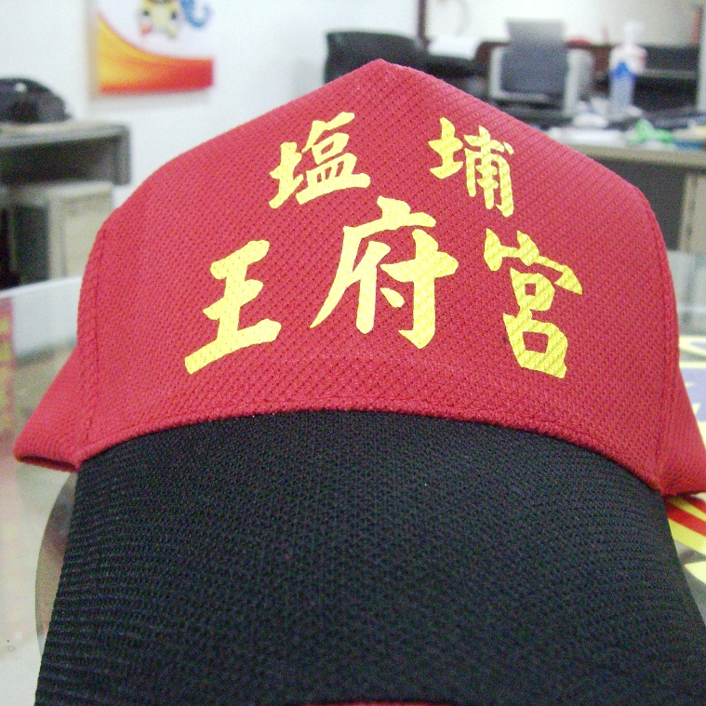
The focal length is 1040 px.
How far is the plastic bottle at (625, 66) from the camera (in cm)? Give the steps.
Edge pixels: (626, 22), (626, 109)
True size ≈ 27.8 cm
Size in the image = 109 - 22 = 87 px
Depth = focal length · true size / size in the image = 1040 · 27.8 / 87 = 332.3 cm
